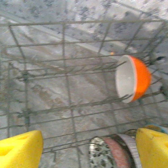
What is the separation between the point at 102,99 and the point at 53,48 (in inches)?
9.30

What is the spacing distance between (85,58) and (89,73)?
0.196 feet

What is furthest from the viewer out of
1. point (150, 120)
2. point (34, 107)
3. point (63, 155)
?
point (150, 120)

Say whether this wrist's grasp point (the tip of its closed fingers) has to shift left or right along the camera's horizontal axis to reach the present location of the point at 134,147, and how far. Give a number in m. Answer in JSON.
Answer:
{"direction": "right", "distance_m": 0.089}

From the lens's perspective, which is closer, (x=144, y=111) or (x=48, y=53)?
(x=144, y=111)

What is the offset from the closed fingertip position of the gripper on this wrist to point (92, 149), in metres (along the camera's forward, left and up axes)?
(0.237, -0.018, -0.124)

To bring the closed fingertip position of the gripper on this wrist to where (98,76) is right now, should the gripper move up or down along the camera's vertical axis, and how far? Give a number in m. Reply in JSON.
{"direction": "up", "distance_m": 0.060}

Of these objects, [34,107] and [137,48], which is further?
[137,48]

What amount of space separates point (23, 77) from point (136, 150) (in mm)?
316

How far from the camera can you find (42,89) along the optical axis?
0.40m

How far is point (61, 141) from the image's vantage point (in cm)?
35.2

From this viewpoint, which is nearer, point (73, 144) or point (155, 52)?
point (73, 144)

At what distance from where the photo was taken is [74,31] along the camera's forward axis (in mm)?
484

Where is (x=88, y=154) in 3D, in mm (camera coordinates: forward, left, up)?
(347, -11, -180)

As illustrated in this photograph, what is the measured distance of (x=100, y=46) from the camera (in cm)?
46.1

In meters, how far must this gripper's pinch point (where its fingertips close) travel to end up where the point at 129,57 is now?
0.26

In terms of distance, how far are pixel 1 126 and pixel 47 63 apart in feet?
0.70

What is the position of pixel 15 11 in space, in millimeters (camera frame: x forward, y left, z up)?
(501, 248, 264)

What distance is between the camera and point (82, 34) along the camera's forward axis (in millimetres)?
485

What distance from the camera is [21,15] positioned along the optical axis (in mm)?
507

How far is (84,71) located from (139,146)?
1.191 ft

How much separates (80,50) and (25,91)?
0.723ft

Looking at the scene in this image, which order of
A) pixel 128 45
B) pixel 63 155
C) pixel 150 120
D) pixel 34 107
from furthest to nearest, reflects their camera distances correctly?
pixel 128 45 → pixel 150 120 → pixel 34 107 → pixel 63 155

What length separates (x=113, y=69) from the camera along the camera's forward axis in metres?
0.46

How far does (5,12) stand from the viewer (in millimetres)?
510

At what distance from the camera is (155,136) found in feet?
0.26

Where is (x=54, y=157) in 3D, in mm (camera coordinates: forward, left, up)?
(336, 72, -180)
